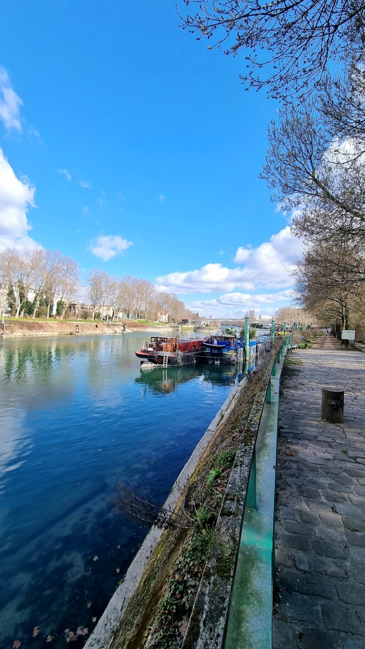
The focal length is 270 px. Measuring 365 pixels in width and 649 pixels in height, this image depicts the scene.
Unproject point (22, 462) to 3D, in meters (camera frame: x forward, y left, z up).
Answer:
(7.89, 4.64, -4.00)

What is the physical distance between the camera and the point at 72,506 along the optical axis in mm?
5969

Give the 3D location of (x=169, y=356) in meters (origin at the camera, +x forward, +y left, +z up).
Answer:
(25.61, 1.20, -3.00)

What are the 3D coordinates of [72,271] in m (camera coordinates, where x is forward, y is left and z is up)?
(60.81, 24.73, 11.85)

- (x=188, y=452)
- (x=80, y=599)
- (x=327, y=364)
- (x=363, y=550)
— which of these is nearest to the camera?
(x=363, y=550)

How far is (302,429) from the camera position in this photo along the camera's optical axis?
5.00 meters

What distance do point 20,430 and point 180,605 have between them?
10.2 meters

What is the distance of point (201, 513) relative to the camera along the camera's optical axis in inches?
118

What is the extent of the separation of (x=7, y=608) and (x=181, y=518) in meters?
2.76

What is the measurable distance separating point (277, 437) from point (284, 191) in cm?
752

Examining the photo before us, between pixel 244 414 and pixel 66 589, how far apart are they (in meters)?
3.76

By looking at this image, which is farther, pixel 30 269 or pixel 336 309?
pixel 30 269

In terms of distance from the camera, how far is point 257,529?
1.65m

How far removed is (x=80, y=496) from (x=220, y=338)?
26.7m

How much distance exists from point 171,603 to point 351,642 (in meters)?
1.19

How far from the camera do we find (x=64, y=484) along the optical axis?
677cm

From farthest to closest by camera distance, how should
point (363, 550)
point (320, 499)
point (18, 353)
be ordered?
point (18, 353), point (320, 499), point (363, 550)

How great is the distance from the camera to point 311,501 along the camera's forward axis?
294cm

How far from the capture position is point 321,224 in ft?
28.5

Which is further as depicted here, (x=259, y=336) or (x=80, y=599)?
(x=259, y=336)

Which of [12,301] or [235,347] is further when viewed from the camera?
[12,301]

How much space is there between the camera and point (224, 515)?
55.6 inches

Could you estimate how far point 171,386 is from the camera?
18.6m
